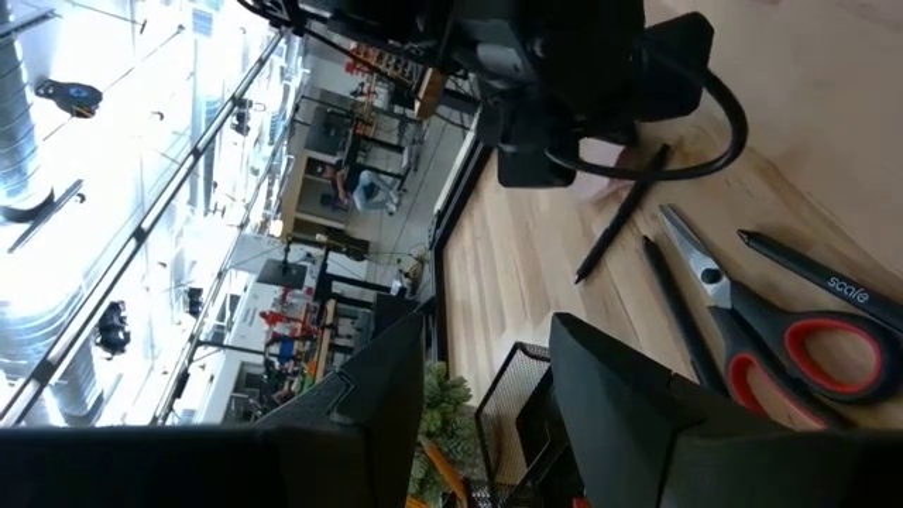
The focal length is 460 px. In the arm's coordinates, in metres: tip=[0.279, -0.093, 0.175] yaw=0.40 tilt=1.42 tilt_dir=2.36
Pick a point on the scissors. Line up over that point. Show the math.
Scissors: pixel (766, 332)
Spot straight below the gripper: right of the image
Offset right in the image ~ -0.044 m
Offset up in the image ~ 0.081 m
Image right, in the arm's axes = (cos(yaw), sin(yaw)) = (cos(0.40), sin(0.40)) = (0.921, 0.389)
Image up, in the arm's axes = (-sin(yaw), cos(yaw)) = (-0.389, 0.921)
Move = offset right * image right + offset up * image up = -0.044 * (0.921, 0.389) + 0.081 * (-0.389, 0.921) = (-0.072, 0.057) m
New position = tip + move = (0.279, -0.093) + (-0.072, 0.057) = (0.207, -0.036) m
Distance to move = sqrt((-0.072)**2 + 0.057**2) = 0.092 m
Already lined up (within 0.02 m)? 0.092 >= 0.02, so no
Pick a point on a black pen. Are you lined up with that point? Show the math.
Black pen: pixel (833, 281)
Spot straight below the gripper: right of the image
Offset right in the image ~ -0.002 m
Offset up in the image ~ 0.081 m
Image right, in the arm's axes = (cos(yaw), sin(yaw)) = (cos(0.40), sin(0.40)) = (0.921, 0.389)
Image up, in the arm's axes = (-sin(yaw), cos(yaw)) = (-0.389, 0.921)
Move = offset right * image right + offset up * image up = -0.002 * (0.921, 0.389) + 0.081 * (-0.389, 0.921) = (-0.033, 0.074) m
New position = tip + move = (0.279, -0.093) + (-0.033, 0.074) = (0.246, -0.019) m
Distance to move = sqrt((-0.033)**2 + 0.074**2) = 0.081 m
Lined up (within 0.02 m)? 0.081 >= 0.02, so no
